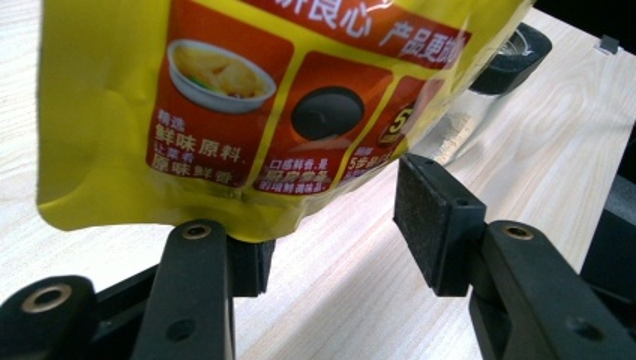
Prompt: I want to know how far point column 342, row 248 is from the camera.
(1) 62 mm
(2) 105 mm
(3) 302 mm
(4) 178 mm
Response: (4)

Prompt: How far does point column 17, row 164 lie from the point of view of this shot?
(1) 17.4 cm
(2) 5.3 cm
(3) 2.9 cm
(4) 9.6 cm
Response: (1)

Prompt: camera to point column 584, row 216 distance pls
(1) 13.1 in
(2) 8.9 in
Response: (2)

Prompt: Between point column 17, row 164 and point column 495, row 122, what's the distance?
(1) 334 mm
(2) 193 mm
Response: (1)

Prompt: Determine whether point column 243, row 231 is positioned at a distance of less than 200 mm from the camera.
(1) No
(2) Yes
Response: (2)

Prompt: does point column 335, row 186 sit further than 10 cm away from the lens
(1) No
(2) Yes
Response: (1)

